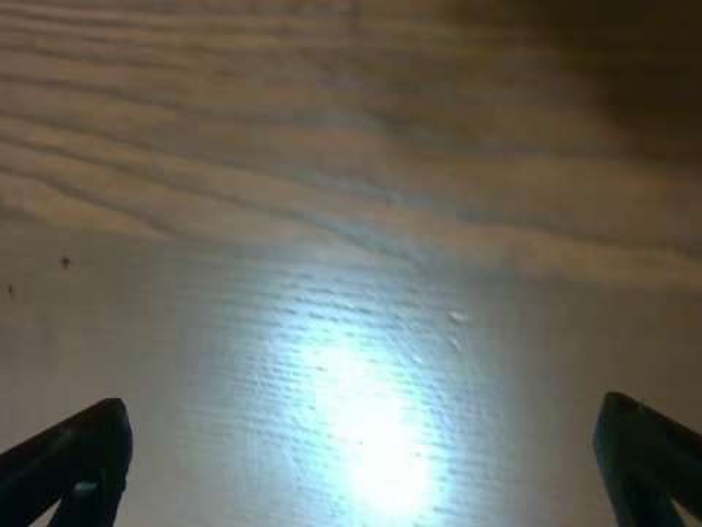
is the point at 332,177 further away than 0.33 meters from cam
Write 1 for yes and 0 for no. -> 0
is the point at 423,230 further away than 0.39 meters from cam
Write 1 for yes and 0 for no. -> 0
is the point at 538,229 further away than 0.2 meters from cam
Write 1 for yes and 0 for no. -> 0
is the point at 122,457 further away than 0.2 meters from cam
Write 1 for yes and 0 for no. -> 0
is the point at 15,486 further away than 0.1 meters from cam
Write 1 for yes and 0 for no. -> 0
